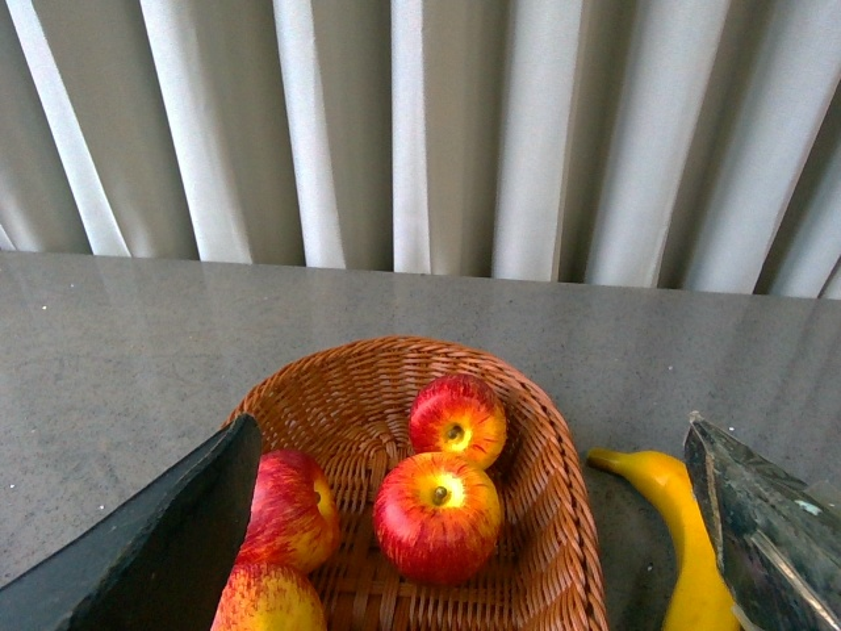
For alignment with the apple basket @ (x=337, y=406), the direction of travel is left.
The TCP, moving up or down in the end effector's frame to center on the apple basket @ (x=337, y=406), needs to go 20.2 cm down.
